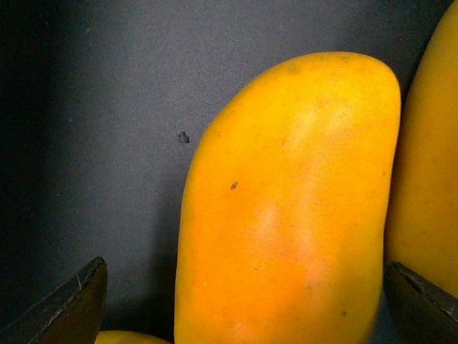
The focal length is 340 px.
The mango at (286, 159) lies roughly 0.039 m from the fingertips.
Before approaching the dark tray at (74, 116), the arm must first move 0.067 m left and 0.029 m up.
The axial distance from the jaws to the dark tray is 0.060 m.
